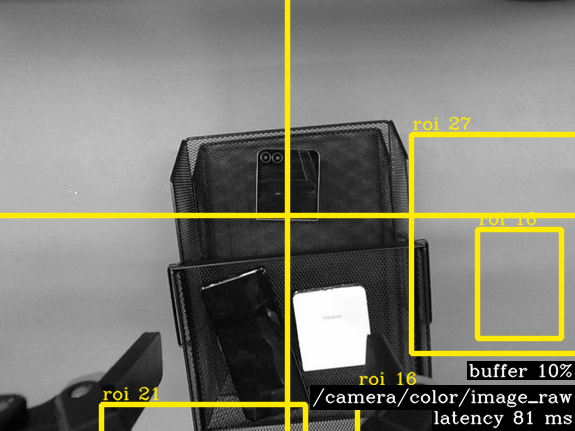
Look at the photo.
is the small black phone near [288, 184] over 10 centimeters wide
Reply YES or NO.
NO
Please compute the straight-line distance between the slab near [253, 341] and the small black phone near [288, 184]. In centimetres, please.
About 17.4 centimeters apart.
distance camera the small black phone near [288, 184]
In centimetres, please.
Maybe 39.8 centimeters.
